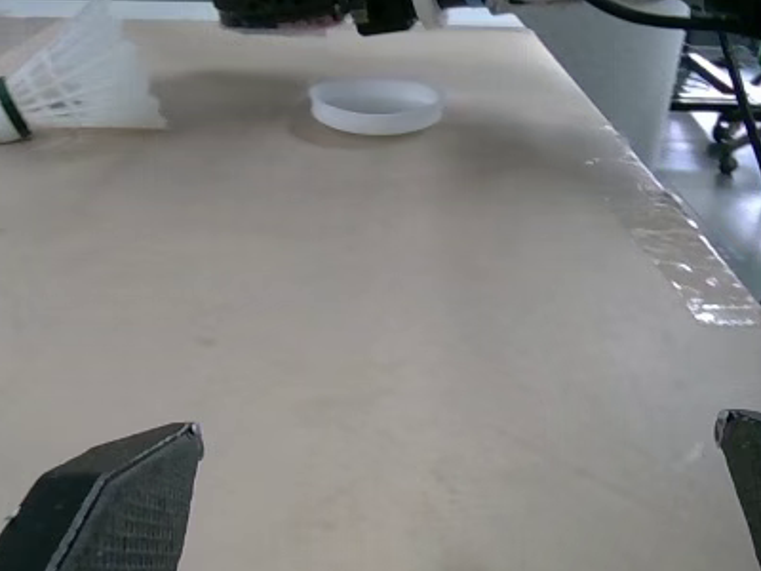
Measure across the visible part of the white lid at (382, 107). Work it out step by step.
Actual size ≈ 6.2 cm
Opposite edges: (312, 107), (442, 107)
Apparent size = 442 − 312 = 130 px
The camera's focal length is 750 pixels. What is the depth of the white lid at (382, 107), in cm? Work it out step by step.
Distance = focal length × actual size ÷ apparent size = 750 × 6.2 ÷ 130 = 35.8 cm
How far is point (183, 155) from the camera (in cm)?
31.6
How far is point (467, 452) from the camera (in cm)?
17.1
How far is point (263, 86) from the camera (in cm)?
40.4
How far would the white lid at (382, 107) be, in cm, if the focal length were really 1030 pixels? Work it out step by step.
Distance = focal length × actual size ÷ apparent size = 1030 × 6.2 ÷ 130 = 49.1 cm
